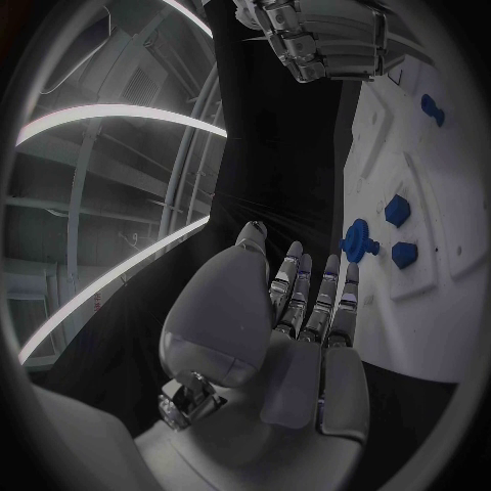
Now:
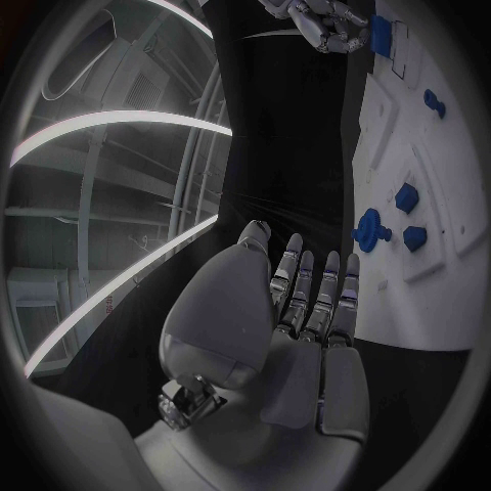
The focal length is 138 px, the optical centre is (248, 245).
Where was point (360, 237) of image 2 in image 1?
[347, 248]
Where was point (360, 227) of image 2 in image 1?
[348, 238]
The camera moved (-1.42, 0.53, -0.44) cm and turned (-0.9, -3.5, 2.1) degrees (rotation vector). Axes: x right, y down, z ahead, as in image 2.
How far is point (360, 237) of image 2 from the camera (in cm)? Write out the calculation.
Same point in image 1: (347, 248)
Lens distortion: too large to triangulate
Depth by eye ≈ 17.7 cm
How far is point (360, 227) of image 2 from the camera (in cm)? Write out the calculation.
Same point in image 1: (348, 238)
Lens distortion: too large to triangulate
Depth by eye ≈ 18.0 cm
